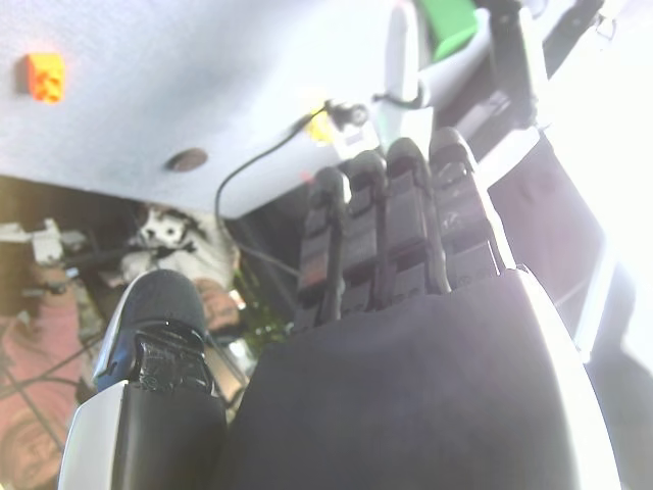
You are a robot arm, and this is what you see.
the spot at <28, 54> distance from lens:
0.19m
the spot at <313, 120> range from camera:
0.51m
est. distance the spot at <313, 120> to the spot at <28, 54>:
0.36m
